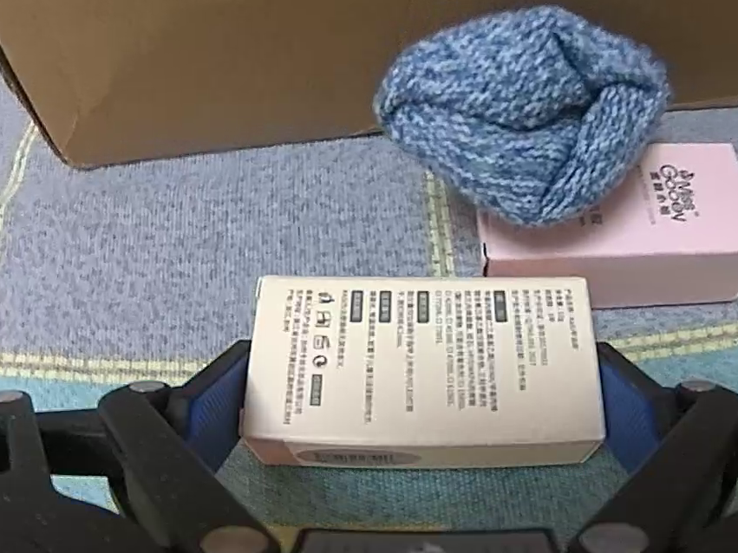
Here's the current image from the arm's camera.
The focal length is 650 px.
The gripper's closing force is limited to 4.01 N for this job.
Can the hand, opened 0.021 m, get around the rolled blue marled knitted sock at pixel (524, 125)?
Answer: No
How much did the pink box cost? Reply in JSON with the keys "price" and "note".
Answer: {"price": null, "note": "The price can't be told from the photo."}
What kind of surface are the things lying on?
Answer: They are lying on a patterned cloth in grey-blue and teal with yellowish stripes.
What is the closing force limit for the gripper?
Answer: 4.01 N
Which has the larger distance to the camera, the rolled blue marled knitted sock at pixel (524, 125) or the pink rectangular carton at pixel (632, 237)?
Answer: pink rectangular carton
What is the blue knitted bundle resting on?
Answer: The pink box
